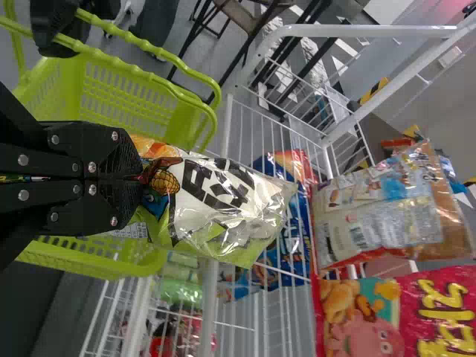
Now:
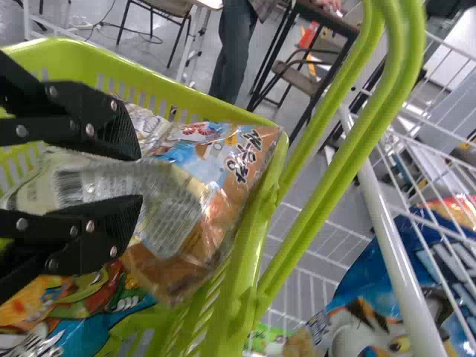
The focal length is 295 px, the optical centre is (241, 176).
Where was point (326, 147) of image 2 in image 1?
[260, 84]
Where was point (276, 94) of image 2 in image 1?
[216, 25]
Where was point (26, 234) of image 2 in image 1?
on the gripper
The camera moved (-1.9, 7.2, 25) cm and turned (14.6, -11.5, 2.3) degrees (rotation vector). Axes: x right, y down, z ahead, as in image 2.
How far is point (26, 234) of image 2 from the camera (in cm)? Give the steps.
Same point in image 1: it moves with the camera, so can't triangulate
Estimated depth ~ 9.6 cm
